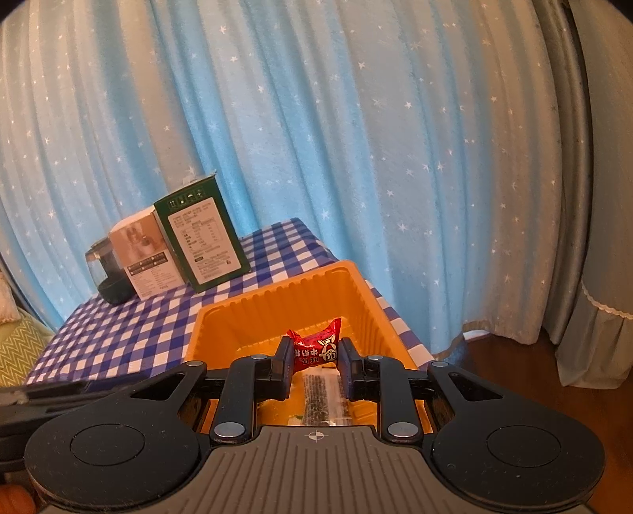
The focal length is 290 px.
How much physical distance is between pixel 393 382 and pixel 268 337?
31.9cm

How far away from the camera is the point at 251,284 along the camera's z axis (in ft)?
1.730

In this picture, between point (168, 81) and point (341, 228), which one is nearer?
point (168, 81)

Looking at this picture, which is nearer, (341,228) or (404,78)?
(404,78)

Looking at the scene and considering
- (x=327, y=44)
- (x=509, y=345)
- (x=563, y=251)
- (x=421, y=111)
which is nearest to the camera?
(x=327, y=44)

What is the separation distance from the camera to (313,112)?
73.1 centimetres

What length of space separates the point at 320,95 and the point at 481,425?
32.05 inches

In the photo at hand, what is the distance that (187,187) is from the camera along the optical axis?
48.0cm

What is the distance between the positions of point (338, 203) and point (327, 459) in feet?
2.795

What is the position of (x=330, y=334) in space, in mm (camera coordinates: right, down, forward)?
(7, 29, 142)

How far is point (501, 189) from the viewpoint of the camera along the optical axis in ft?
2.677

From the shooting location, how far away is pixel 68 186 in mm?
770

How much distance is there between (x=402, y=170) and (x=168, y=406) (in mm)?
814

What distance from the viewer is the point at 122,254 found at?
572 mm

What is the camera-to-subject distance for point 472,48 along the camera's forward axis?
0.585 m

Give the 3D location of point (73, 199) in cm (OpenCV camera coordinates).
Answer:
(-88.9, -27.4, 79.9)

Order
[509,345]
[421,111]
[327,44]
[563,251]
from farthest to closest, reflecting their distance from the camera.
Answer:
1. [509,345]
2. [563,251]
3. [421,111]
4. [327,44]

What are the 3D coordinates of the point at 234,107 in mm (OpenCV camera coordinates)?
(-210, -435, 666)

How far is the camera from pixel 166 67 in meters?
0.583

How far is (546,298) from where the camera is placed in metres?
0.882

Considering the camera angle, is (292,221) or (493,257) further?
(493,257)

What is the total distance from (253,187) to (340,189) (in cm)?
24.7

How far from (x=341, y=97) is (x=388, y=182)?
0.885 feet
